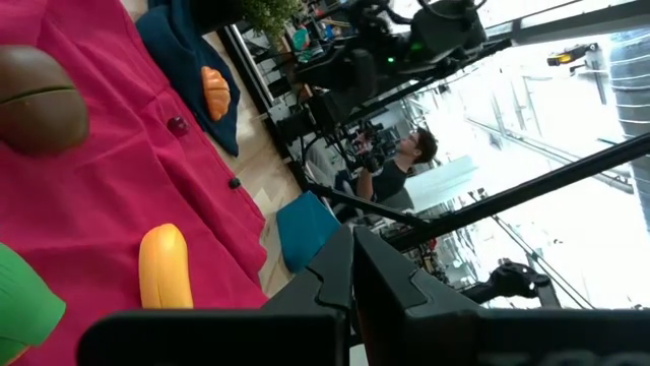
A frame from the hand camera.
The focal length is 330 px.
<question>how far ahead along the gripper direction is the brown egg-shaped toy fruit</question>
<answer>The brown egg-shaped toy fruit: 9.3 cm.</answer>
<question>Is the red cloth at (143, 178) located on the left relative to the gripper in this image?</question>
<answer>Yes</answer>
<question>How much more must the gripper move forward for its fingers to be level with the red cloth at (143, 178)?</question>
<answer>I'd say 17.2 cm.</answer>
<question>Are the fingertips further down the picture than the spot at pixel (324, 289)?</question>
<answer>No.</answer>
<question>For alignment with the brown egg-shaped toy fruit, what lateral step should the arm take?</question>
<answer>Maybe 17.3 cm to the left.</answer>
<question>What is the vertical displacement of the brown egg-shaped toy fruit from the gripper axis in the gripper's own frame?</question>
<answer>It's 3.1 cm up.</answer>
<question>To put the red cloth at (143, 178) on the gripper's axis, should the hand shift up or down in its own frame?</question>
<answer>It's down.</answer>
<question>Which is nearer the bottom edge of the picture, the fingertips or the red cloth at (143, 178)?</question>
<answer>The fingertips are closer to the bottom edge than the red cloth at (143, 178).</answer>
